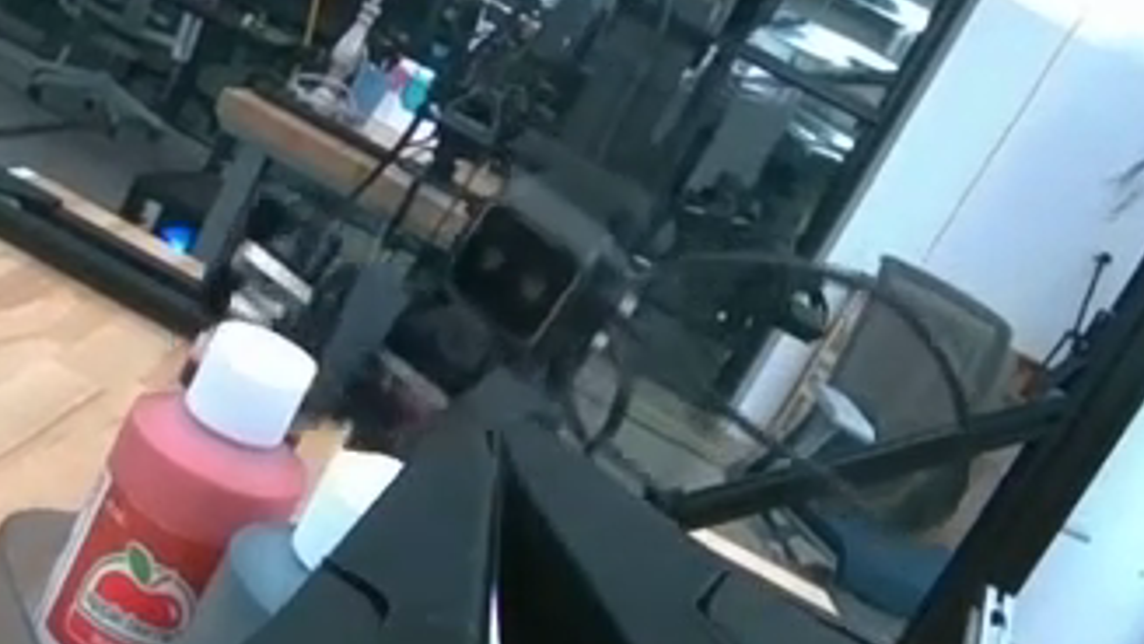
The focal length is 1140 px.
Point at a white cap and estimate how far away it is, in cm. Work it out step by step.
Pixel: (253, 369)
Opposite edges: (224, 437), (272, 332)
Span in the image = √((272 − 224)² + (437 − 332)²) = 115 px
Actual span ≈ 2.8 cm
Depth = focal length × actual span ÷ span in the image = 1140 × 2.8 ÷ 115 = 27.8 cm
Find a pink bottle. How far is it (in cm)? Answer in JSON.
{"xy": [208, 470], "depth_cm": 26.4}
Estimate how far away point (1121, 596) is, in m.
3.21
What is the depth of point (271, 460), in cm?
27.8
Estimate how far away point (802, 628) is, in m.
0.07
